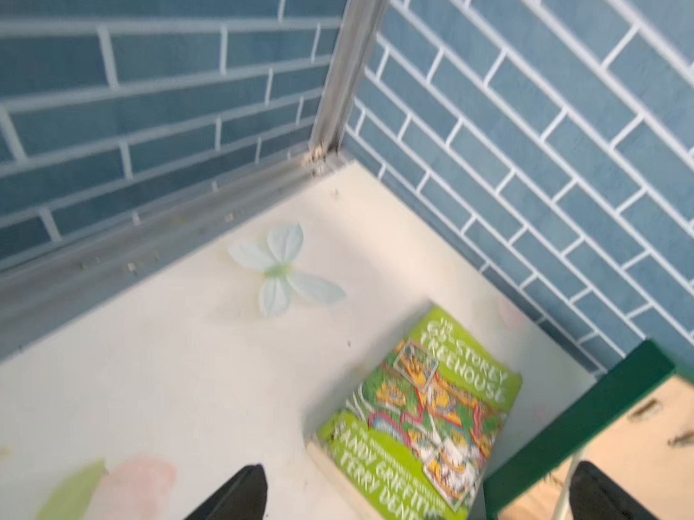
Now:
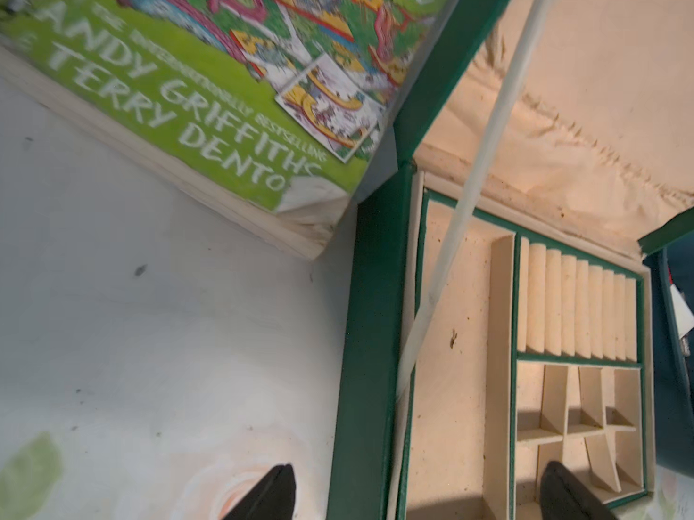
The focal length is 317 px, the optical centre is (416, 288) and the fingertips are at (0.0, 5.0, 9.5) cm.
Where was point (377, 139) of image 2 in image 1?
[474, 494]
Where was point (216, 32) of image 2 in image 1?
[401, 433]
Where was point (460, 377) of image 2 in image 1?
out of view
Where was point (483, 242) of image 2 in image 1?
out of view
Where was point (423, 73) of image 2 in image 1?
[504, 468]
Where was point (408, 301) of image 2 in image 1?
out of view
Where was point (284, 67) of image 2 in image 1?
[428, 449]
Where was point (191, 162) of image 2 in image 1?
[383, 514]
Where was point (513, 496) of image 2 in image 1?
out of view
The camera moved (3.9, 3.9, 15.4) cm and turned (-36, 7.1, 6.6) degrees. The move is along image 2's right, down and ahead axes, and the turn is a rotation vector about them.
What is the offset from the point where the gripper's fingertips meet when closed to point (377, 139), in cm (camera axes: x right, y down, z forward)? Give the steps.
Match in image 1: (474, 494)
Lens distortion: small, but non-square pixels can throw off triangulation
Depth ≈ 15.8 cm
Right of the camera ≈ -1.9 cm
Down from the camera ≈ -7.0 cm
From the fingertips = (right, down, depth) - fingertips = (-1.9, -7.0, 15.8) - (0.0, 5.0, 9.5) = (-1.9, -12.0, 6.3) cm
Between the fingers? no
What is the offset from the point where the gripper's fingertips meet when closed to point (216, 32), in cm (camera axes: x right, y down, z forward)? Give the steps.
Match in image 1: (401, 433)
Lens distortion: small, but non-square pixels can throw off triangulation
Depth ≈ 13.3 cm
Right of the camera ≈ -8.4 cm
Down from the camera ≈ -10.1 cm
From the fingertips = (right, down, depth) - fingertips = (-8.4, -10.1, 13.3) - (0.0, 5.0, 9.5) = (-8.4, -15.1, 3.8) cm
Between the fingers? no
